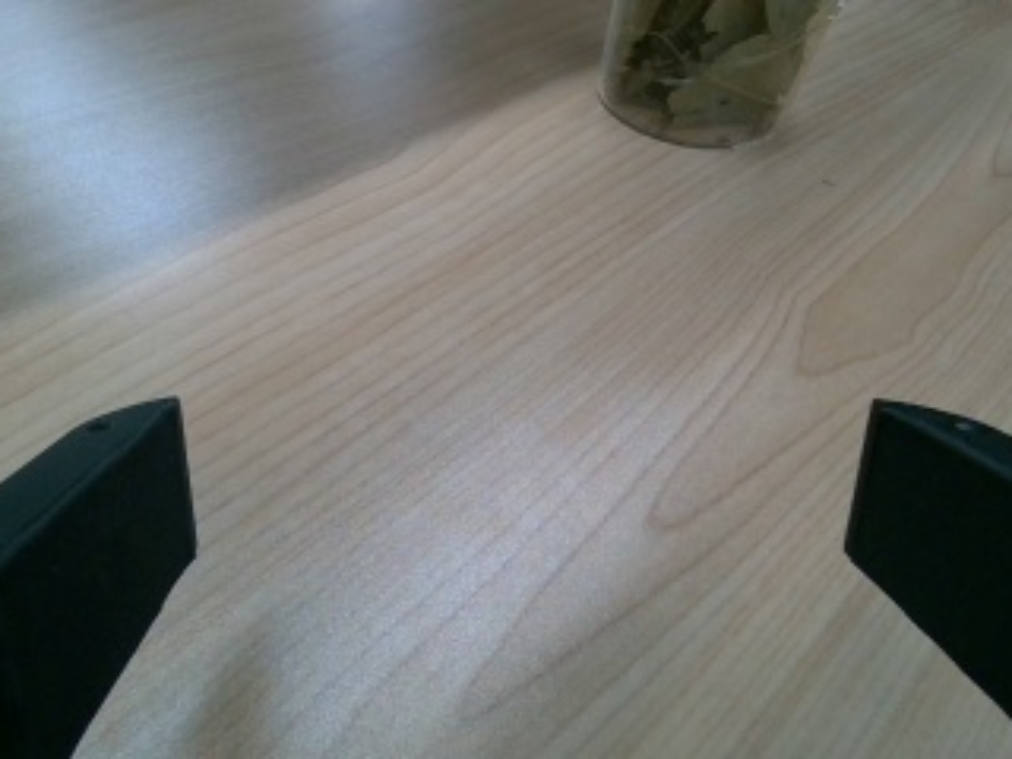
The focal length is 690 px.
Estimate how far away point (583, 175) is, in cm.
24.1
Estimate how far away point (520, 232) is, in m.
0.218
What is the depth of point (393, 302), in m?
0.194
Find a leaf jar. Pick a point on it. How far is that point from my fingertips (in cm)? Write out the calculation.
Where the fingertips would meet: pixel (517, 419), depth ≈ 11.2 cm
Leaf jar: pixel (709, 74), depth ≈ 24.0 cm
Forward = object depth - fingertip depth = 24.0 - 11.2 = 12.8 cm
Right of the fingertips ≈ 8.0 cm
Down from the fingertips ≈ -11.4 cm
Total distance = sqrt(forward^2 + right^2 + down^2) = sqrt(12.8^2 + 8.0^2 + (-11.4)^2) = 18.9 cm
